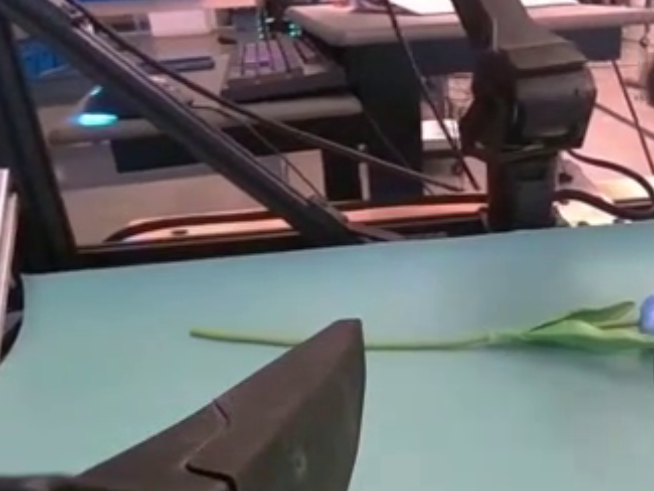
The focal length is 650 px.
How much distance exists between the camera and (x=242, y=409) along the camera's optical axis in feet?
0.247

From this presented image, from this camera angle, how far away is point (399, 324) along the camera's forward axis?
0.416 m

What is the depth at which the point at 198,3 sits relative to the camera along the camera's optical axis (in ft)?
6.417

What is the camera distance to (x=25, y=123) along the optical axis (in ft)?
1.573

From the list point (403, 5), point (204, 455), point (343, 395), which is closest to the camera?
point (204, 455)

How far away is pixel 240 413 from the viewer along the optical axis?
0.075 m

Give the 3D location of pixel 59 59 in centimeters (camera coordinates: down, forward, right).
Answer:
(-12.8, 48.8, -17.9)

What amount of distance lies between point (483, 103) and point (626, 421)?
25.3 centimetres

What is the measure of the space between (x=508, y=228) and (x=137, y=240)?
0.321 metres

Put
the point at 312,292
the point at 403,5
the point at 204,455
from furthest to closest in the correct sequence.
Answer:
the point at 403,5, the point at 312,292, the point at 204,455

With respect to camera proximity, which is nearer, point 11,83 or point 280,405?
point 280,405

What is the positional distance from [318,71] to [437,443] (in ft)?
1.970

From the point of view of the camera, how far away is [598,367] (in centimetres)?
35.7

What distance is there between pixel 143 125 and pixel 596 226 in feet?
1.757

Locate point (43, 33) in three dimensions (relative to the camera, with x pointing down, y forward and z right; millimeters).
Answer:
(-135, 451, -175)

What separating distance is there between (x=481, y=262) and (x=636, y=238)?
12.0 centimetres

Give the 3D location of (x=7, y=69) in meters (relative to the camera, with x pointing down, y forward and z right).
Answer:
(-0.114, 0.463, -0.201)

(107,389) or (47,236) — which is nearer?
(107,389)

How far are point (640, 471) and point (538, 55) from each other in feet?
0.944

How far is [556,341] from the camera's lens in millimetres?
377

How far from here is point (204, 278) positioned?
0.477 meters

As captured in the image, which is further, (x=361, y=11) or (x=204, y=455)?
(x=361, y=11)

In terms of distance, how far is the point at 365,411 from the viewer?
0.355 metres
